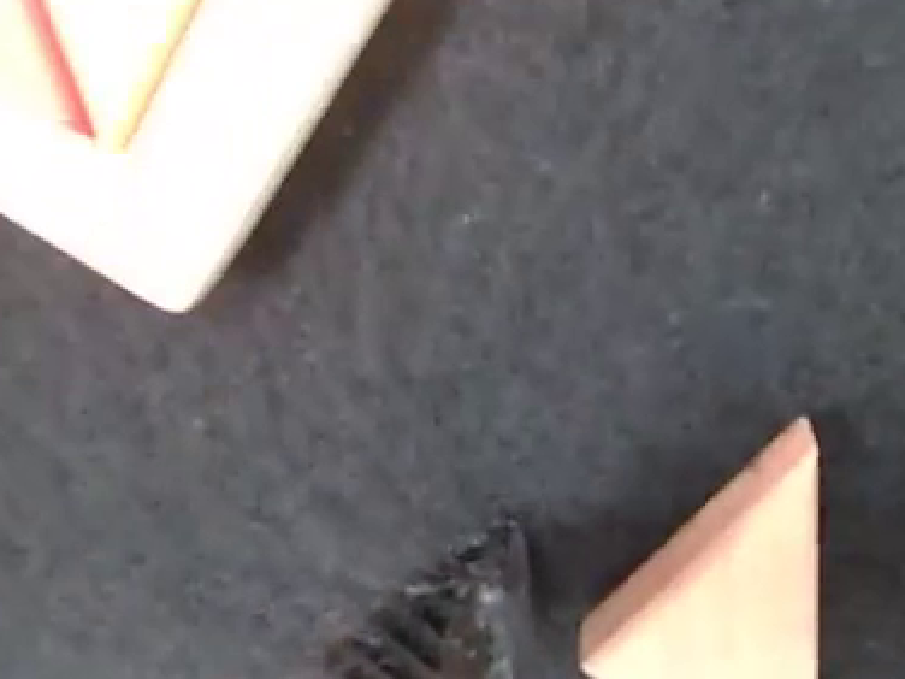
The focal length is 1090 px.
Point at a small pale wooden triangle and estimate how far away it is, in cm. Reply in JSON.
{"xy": [701, 639], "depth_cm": 11.8}
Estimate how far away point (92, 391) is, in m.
0.111
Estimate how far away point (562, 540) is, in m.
0.118
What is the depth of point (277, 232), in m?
0.103
